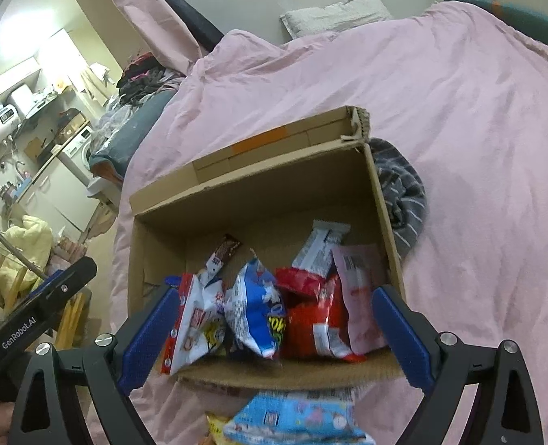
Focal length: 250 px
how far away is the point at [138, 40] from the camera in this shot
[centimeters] 100.1 cm
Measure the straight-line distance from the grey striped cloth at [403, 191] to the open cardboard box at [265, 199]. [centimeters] 16.2 cm
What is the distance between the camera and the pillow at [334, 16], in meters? 1.005 m
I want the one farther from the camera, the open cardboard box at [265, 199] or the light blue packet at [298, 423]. The open cardboard box
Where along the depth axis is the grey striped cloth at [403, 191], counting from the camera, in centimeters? 26.6 cm
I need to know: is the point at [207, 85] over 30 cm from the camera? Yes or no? Yes
